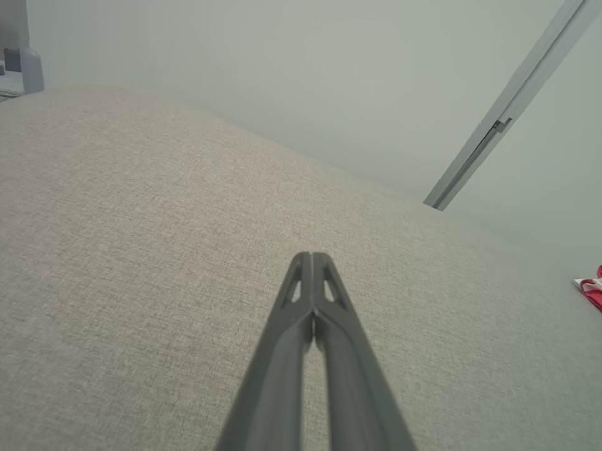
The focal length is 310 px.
Please report the distance between the lens and the point at x=36, y=17. (in cm) Answer: 58.9
Distance of the point at x=458, y=76 from the lens (cm)? Answer: 58.4
What is the depth value of the point at x=587, y=304 (cm)? Answer: 38.6
How far back from the lens is the point at x=17, y=289 (cm)? Answer: 16.4
